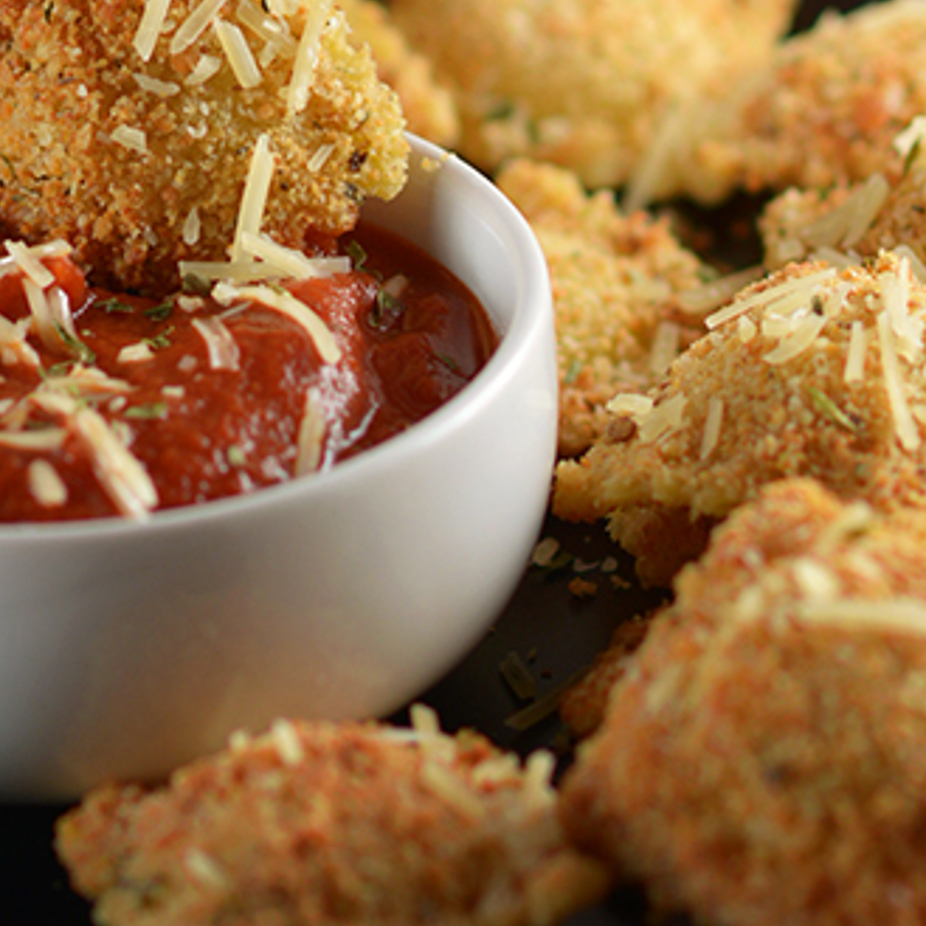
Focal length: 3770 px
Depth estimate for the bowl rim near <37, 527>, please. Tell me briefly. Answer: Estimated at 33.7 centimetres.
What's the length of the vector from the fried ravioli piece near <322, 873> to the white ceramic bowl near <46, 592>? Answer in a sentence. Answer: That's roughly 3.6 centimetres.
